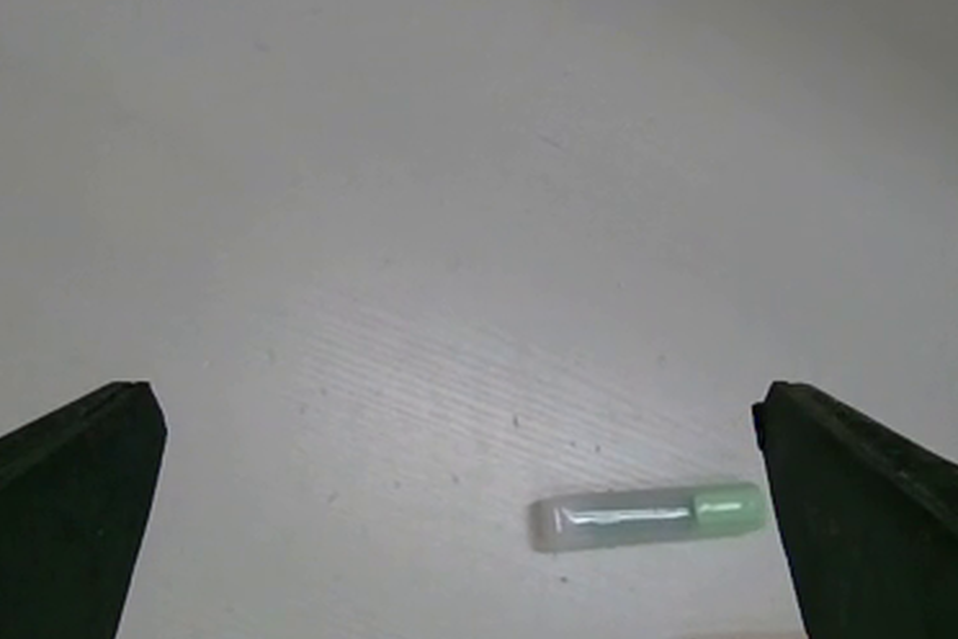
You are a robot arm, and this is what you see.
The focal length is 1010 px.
[request] Looking down the gripper's axis, how far ahead of the tips is the green cap?
[reply] Close to 5.4 inches.
[request] hmm, the green cap... left of my hand or right?
[reply] The green cap? right.
